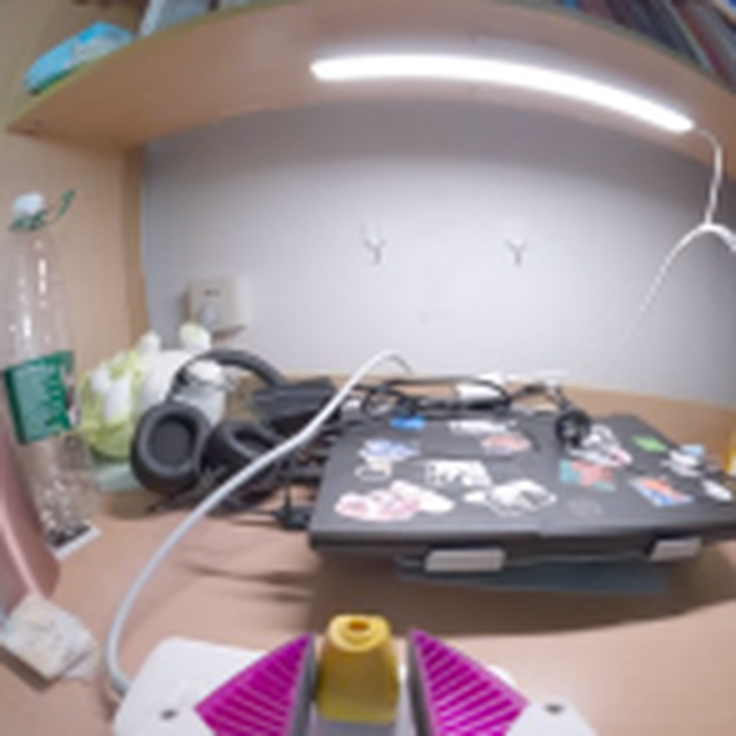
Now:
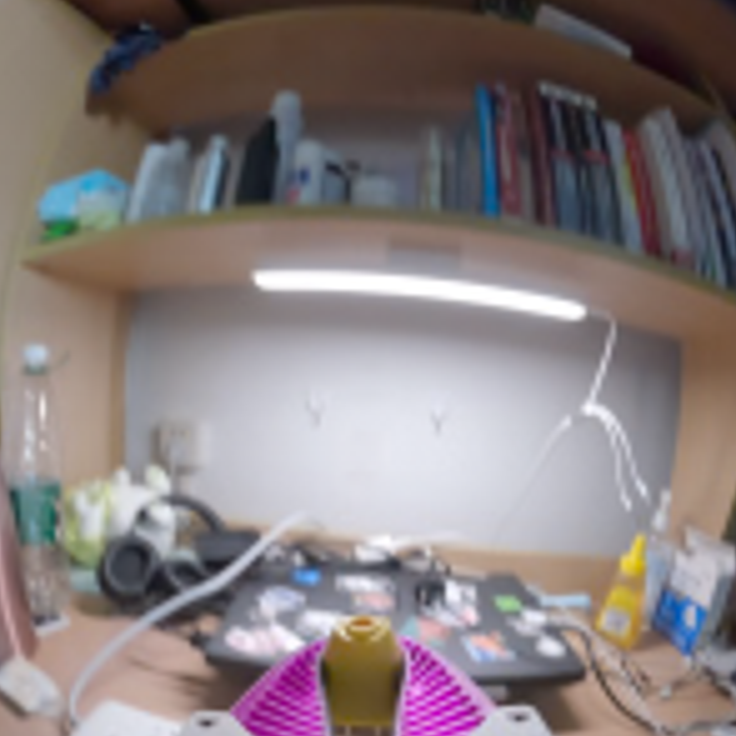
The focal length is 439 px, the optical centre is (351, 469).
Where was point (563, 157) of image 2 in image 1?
out of view
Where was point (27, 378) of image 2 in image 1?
[19, 236]
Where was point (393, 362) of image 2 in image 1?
[460, 188]
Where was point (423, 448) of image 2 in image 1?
[504, 281]
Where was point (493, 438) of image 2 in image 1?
[579, 270]
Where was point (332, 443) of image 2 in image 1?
[399, 280]
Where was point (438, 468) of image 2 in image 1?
[522, 303]
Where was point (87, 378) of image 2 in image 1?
[96, 242]
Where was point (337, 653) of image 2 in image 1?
moved
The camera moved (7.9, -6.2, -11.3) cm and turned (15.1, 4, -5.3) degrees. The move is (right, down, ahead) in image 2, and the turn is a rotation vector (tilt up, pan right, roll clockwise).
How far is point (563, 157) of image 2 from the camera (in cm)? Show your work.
Match in image 1: out of view, so can't triangulate
Depth ≈ 36.0 cm
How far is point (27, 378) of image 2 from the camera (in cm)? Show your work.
Match in image 1: (19, 236)
Lens distortion: too large to triangulate
Depth ≈ 40.5 cm
